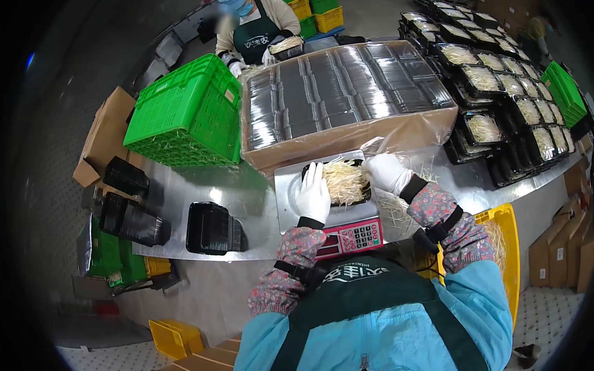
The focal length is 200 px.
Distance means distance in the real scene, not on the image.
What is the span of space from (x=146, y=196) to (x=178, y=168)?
33.3cm

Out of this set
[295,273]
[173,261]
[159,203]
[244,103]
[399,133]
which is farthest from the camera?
[173,261]

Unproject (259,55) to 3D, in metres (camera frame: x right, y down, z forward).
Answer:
(-0.224, -0.751, 0.943)

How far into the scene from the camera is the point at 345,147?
607 millimetres

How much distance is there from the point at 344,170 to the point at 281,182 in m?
0.223

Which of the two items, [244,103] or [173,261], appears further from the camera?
[173,261]

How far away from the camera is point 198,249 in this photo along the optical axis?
0.614 meters

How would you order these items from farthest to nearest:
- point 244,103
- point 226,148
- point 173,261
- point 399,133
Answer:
point 173,261
point 226,148
point 244,103
point 399,133

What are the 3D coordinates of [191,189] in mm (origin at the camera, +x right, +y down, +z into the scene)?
(-525, 22, 879)

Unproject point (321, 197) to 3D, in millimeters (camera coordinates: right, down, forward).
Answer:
(59, 30, 475)

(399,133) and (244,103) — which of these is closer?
(399,133)

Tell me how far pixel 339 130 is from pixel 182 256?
2.845 ft

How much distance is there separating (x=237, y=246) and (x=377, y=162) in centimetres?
59.2

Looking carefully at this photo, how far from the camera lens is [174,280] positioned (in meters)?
1.524

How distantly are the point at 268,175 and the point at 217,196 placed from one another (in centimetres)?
27.2

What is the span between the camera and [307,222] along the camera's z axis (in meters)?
0.468

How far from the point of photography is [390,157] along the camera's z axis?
1.302ft

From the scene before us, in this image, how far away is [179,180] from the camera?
0.927 meters

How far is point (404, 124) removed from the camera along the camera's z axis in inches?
20.20

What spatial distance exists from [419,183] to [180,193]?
3.334 feet

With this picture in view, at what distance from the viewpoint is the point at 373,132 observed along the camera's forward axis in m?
0.554

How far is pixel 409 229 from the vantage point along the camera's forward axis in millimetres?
568
